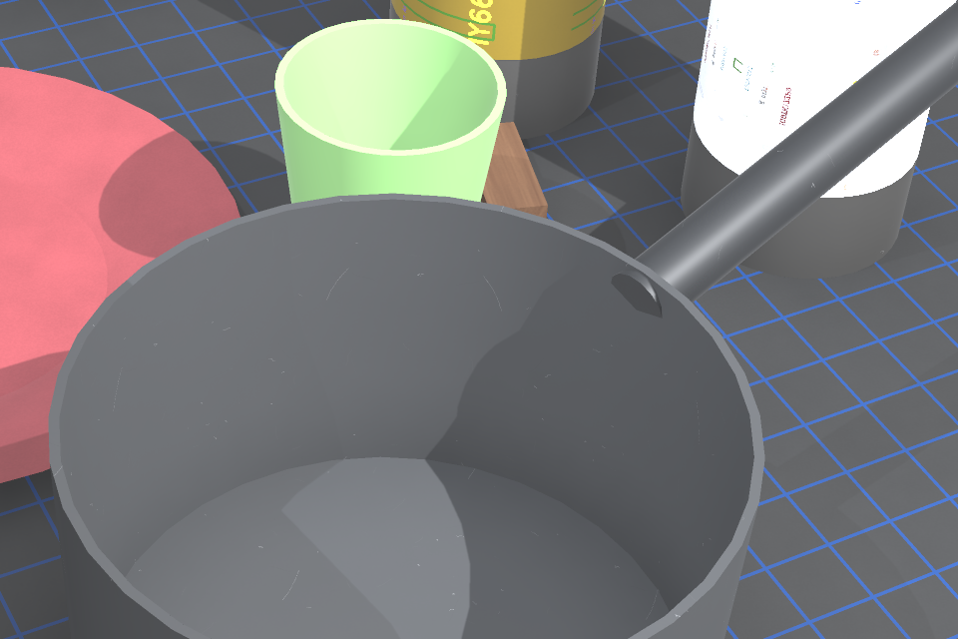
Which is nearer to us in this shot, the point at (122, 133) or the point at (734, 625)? the point at (734, 625)
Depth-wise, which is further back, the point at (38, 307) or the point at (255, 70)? the point at (255, 70)
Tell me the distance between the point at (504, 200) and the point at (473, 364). 141 mm
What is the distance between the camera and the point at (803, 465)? 796 mm
